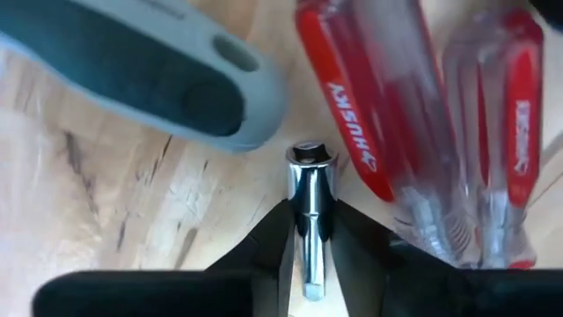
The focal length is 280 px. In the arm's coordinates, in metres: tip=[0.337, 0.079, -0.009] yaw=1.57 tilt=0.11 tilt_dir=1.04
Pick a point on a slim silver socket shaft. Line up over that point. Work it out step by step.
Slim silver socket shaft: pixel (311, 207)
Spot straight below the gripper: (310, 207)
Error right in the picture ≈ -0.002 m
Error up in the picture ≈ 0.009 m
Picture right, in the arm's axes = (cos(yaw), sin(yaw)) = (cos(1.57), sin(1.57)) = (0.001, 1.000)
Picture up, in the arm's axes = (-sin(yaw), cos(yaw)) = (-1.000, 0.001)
Move = error right × picture right + error up × picture up = -0.002 × (0.001, 1.000) + 0.009 × (-1.000, 0.001) = (-0.009, -0.002) m
New position = tip + move = (0.337, 0.079) + (-0.009, -0.002) = (0.328, 0.077) m
Distance to move = √((-0.009)² + (-0.002)²) = 0.009 m
Lined up before moving (within 0.02 m)? 0.009 < 0.02, so yes
